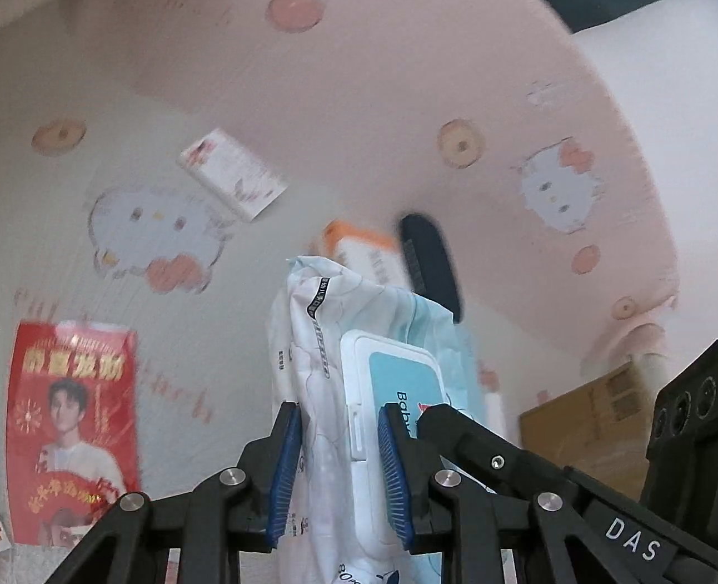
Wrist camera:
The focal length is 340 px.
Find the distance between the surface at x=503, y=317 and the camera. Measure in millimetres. roughly 561 mm
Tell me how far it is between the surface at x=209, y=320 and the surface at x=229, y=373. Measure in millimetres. roughly 44 mm
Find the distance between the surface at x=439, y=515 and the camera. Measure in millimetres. roughly 66 mm
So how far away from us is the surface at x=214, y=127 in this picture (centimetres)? roughly 35.4 cm
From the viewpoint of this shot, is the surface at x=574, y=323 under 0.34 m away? no
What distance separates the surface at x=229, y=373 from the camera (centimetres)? roughly 22.7 cm
